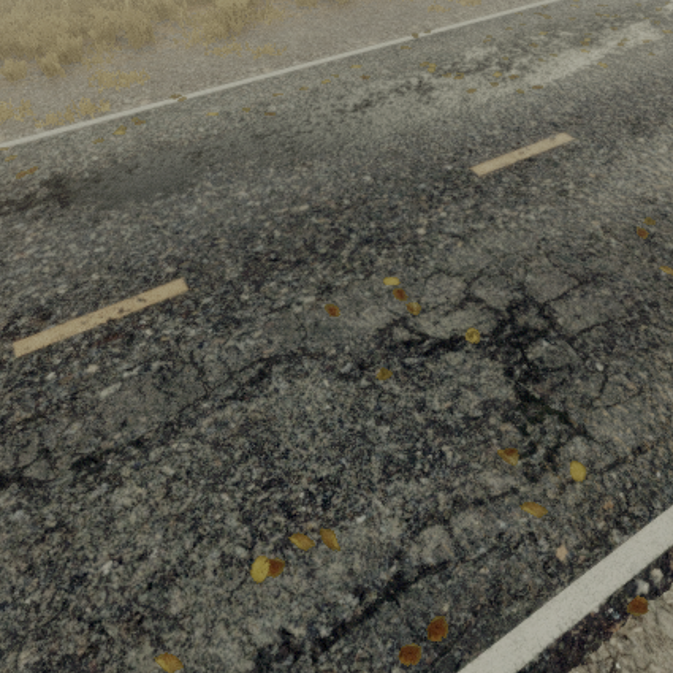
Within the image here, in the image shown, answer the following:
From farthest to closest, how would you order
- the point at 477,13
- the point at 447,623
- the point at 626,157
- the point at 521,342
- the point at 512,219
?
the point at 477,13
the point at 626,157
the point at 512,219
the point at 521,342
the point at 447,623

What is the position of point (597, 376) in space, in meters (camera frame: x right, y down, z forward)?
(2.10, 0.31, 4.20)

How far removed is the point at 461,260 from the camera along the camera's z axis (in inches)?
193

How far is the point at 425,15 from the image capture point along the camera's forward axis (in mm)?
9347

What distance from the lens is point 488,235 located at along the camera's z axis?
5.13 meters

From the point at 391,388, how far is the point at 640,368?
2.06m

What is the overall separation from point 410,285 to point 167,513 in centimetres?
278

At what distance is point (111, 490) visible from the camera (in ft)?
11.3

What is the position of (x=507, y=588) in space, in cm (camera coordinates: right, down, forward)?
(106, 156, 326)

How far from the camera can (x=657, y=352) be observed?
14.3ft

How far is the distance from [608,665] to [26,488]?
12.7ft

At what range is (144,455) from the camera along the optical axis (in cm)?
361

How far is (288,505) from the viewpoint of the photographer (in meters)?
3.46

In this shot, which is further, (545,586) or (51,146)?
(51,146)

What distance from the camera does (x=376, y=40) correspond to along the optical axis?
8565mm

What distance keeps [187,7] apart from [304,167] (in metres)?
6.75

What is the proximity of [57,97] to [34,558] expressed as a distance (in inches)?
269

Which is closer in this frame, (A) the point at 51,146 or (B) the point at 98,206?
(B) the point at 98,206

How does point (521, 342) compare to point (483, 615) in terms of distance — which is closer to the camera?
point (483, 615)

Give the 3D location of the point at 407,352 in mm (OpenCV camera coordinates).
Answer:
(582, 119, 4241)

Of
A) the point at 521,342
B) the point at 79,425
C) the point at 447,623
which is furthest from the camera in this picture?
the point at 521,342

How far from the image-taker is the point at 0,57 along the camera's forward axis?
811cm

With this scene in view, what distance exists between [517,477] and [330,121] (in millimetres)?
4916
